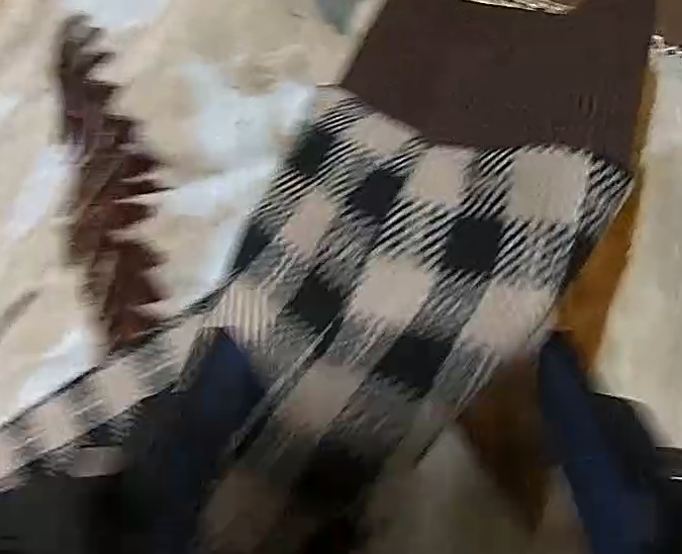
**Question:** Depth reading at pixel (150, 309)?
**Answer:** 0.188 m

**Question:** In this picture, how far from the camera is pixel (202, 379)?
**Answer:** 0.102 m

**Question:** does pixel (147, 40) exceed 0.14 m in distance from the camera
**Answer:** Yes

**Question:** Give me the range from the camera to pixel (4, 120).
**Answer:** 0.275 m

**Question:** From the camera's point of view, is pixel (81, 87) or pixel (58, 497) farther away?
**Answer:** Pixel (81, 87)

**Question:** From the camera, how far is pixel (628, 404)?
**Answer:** 0.090 m

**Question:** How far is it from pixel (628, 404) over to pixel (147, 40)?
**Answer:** 0.208 m

